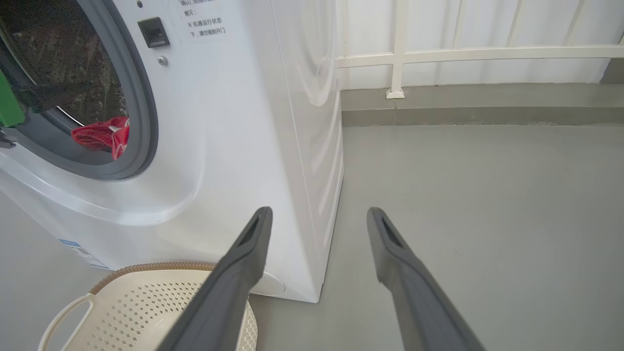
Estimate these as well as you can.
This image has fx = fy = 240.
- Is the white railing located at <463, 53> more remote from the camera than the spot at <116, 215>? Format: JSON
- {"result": true}
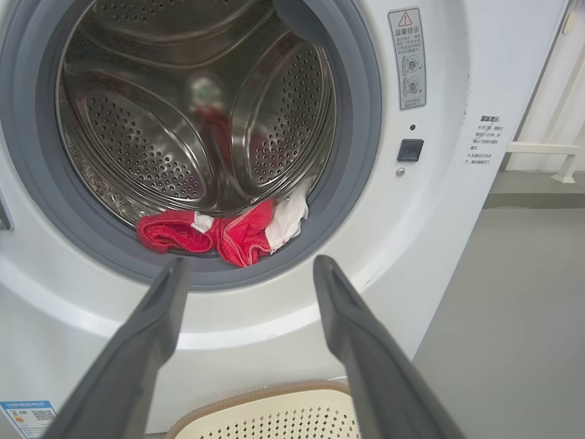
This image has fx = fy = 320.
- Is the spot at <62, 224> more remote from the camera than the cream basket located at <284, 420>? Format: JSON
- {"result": false}
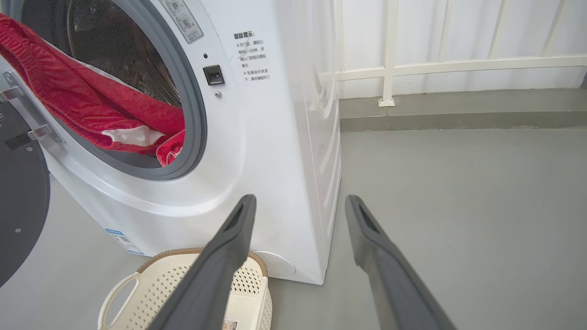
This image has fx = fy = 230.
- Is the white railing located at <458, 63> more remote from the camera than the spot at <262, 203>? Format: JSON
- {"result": true}
